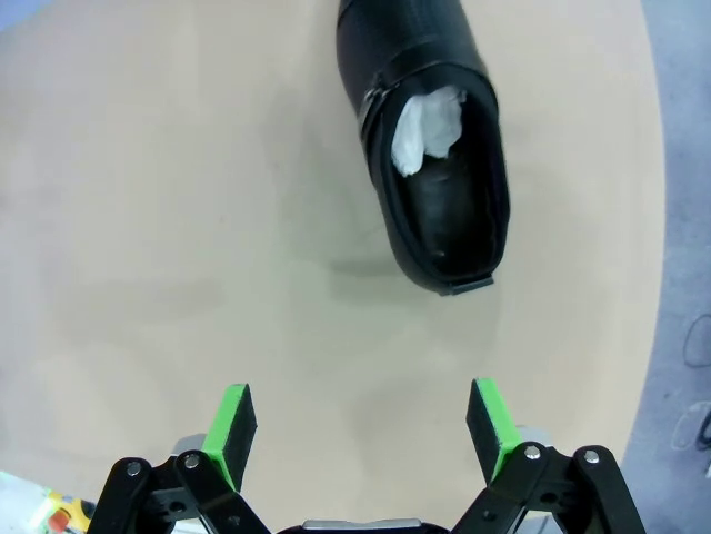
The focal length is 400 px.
Tell me the distance from the viewpoint to the shoe near (428, 146). (in m) Leave out the unit.
0.237
Tell me the distance from the viewpoint to the table near (168, 223). (in m) Leave out the unit.
0.302
Tell me the distance from the viewpoint to point (643, 303). (in m) Leave out the unit.
0.298
Tell me the distance from the viewpoint to point (378, 381). (in m) Leave out the unit.
0.324
Tell me the distance from the viewpoint to point (433, 451). (in m) Leave out the unit.
0.338
Tell me the distance from the viewpoint to point (224, 70). (in m) Leave out the unit.
0.272
